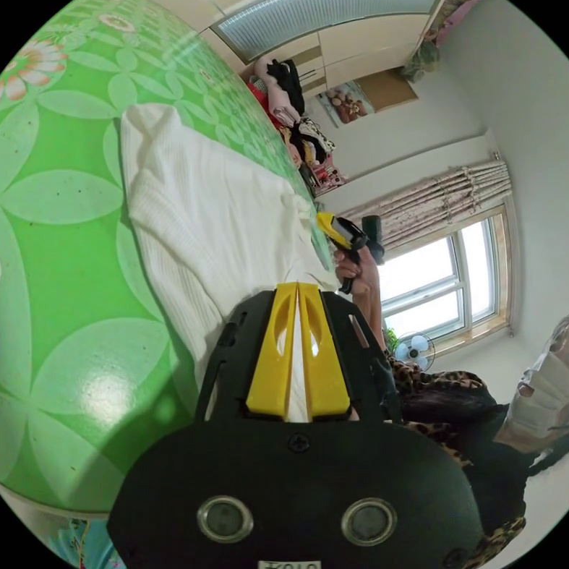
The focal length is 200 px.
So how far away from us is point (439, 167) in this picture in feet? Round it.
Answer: 5
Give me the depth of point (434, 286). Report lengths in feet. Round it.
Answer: 8
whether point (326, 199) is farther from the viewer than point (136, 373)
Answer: yes
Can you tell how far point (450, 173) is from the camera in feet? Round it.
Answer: 5
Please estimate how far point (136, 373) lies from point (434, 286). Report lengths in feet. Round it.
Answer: 11
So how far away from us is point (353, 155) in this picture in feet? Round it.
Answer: 6
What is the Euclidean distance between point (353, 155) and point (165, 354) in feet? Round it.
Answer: 8
